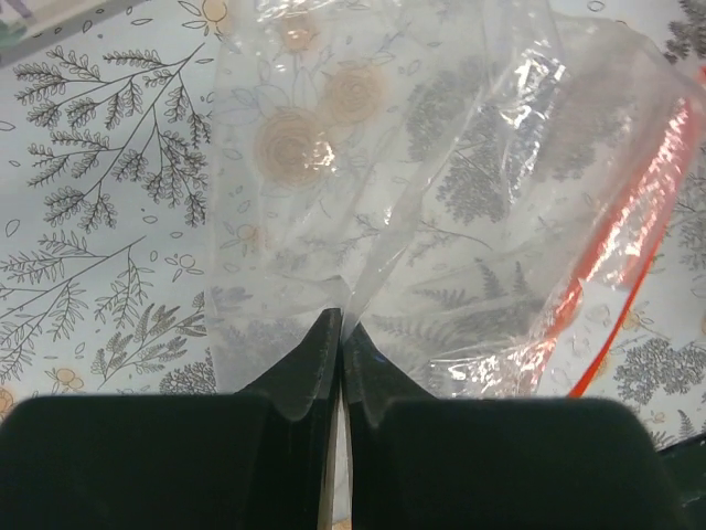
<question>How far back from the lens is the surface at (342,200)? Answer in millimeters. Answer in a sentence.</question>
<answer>Its depth is about 238 mm.</answer>
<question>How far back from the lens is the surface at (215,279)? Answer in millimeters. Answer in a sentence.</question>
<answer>Its depth is about 246 mm.</answer>
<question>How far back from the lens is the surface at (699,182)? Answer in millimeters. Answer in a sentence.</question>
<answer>Its depth is about 262 mm.</answer>
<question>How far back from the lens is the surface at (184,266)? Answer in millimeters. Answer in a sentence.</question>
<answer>Its depth is about 241 mm.</answer>
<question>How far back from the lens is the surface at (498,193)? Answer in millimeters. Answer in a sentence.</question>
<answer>Its depth is about 248 mm.</answer>
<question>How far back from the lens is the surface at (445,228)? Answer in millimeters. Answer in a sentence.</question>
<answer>Its depth is about 252 mm.</answer>
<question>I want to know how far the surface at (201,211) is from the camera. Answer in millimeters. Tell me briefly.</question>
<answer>Roughly 230 mm.</answer>
